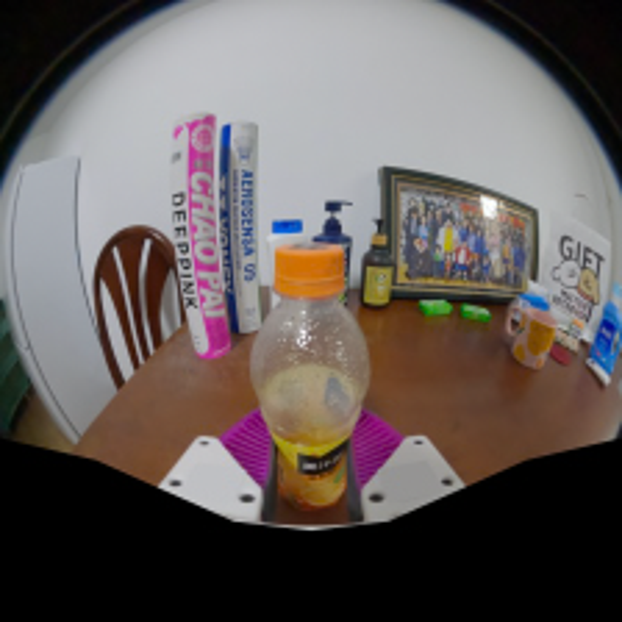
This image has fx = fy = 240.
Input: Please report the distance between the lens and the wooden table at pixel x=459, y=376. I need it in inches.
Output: 13.0
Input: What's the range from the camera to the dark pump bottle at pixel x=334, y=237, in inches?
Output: 17.9
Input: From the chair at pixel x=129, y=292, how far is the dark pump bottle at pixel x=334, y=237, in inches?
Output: 23.5
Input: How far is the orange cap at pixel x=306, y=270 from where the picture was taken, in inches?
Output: 3.2
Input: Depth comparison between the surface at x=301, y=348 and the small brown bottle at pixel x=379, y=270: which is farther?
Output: small brown bottle at pixel x=379, y=270
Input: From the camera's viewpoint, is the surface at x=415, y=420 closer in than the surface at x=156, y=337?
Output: yes
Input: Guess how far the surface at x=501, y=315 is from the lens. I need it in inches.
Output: 20.9
